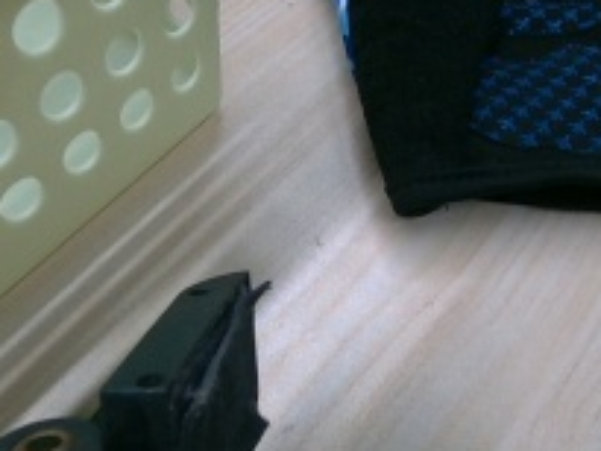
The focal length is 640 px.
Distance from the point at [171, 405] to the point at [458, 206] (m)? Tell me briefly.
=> Going straight from the point at [458, 206] to the point at [171, 405] covers 0.110 metres.
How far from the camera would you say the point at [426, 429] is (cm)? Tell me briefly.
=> Relative to the camera, the point at [426, 429] sits at a depth of 12.7 centimetres.
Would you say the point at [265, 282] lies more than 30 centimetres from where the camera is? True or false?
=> False.
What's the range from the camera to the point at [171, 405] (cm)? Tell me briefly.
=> From the viewpoint of this photo, the point at [171, 405] is 6.8 centimetres away.
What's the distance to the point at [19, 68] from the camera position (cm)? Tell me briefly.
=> The camera is separated from the point at [19, 68] by 11.1 centimetres.
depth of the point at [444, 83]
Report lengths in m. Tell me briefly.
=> Relative to the camera, the point at [444, 83] sits at a depth of 0.163 metres.
